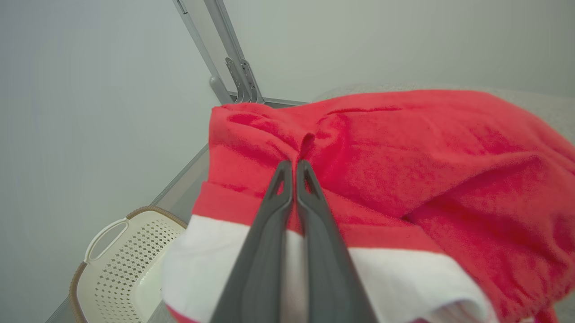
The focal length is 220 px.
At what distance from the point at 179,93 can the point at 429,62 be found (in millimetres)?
646

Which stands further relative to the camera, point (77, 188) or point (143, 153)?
point (143, 153)

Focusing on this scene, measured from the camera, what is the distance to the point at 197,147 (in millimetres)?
718

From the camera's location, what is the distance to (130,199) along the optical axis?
58.3 centimetres

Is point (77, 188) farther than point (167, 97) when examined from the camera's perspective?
No

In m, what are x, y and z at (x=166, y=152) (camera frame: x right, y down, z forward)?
(-0.359, -0.001, 0.634)

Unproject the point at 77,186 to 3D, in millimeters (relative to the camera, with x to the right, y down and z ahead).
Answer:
(-486, 78, 478)

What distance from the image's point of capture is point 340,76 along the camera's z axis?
62.3 cm

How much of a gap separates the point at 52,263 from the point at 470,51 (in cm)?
102.9

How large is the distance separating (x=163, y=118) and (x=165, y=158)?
119 mm

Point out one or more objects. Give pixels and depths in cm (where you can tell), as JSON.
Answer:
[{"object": "cream perforated basket", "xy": [117, 264], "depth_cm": 46.0}, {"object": "red-and-white garment", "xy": [404, 148]}, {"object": "pale wall", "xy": [90, 89], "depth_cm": 45.7}, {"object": "grey post", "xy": [236, 64], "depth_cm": 73.0}]

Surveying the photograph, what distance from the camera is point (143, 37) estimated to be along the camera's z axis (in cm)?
51.4

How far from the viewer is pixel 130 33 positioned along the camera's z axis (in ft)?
1.609

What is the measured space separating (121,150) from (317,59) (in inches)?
22.47

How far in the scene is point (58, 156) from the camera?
43.8 cm

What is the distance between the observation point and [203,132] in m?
0.721

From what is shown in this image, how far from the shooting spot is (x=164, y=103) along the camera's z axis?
0.595 metres

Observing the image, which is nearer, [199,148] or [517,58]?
[517,58]
